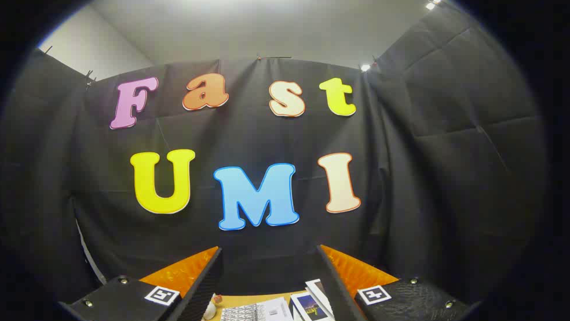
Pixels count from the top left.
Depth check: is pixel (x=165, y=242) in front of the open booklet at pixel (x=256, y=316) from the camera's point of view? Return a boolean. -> False
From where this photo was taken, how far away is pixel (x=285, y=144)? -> Approx. 77.6 centimetres
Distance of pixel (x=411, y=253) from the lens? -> Approx. 50.2 centimetres
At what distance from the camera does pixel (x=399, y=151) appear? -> Approx. 62.0 centimetres
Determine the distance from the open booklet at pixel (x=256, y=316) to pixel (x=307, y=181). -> Approx. 61.4 centimetres
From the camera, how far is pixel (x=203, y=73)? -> Approx. 79.7 centimetres
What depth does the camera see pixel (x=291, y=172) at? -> Approx. 76.9 centimetres
